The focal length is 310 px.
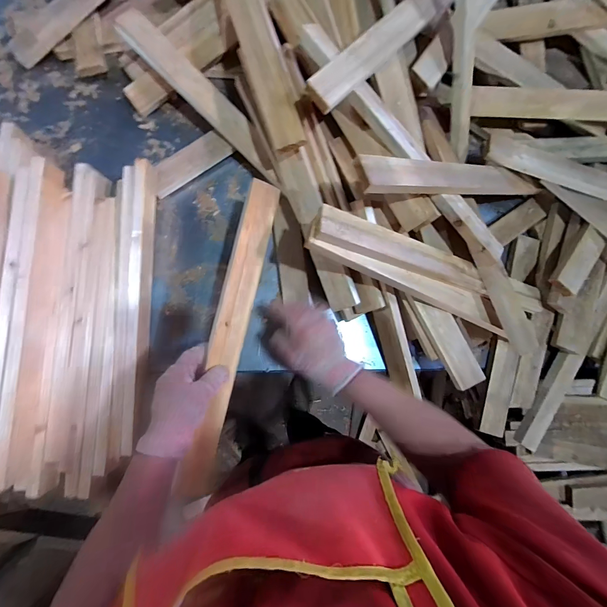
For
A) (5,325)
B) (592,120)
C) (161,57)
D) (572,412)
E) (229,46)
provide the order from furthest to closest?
(572,412)
(592,120)
(229,46)
(161,57)
(5,325)

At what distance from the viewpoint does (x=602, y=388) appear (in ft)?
2.08

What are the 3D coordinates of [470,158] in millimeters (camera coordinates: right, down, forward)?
(378, -330, 704)

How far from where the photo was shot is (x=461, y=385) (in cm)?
54.5

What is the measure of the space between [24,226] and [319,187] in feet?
1.56

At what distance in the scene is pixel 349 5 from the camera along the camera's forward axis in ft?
1.86

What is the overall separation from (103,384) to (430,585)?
0.53 metres

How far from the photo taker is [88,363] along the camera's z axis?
517 millimetres

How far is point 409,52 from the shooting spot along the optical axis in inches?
23.42

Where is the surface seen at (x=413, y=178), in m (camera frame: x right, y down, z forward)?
(0.163, -0.186, 0.462)

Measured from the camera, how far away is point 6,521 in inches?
43.17

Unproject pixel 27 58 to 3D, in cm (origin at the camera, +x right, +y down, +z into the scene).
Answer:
(-53.1, -47.1, 59.7)

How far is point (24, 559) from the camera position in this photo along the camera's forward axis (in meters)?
0.96

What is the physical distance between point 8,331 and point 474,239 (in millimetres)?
752

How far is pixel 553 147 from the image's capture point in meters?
0.66

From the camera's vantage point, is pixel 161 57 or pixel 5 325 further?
pixel 161 57

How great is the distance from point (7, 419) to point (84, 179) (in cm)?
40.2

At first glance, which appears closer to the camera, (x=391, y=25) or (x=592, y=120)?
(x=391, y=25)

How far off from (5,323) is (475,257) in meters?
0.77

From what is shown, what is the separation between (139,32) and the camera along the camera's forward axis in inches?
21.45

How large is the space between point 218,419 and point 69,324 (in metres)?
0.30

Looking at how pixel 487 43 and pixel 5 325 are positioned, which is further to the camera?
pixel 487 43

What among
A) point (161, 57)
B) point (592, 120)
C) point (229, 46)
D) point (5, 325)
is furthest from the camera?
point (592, 120)
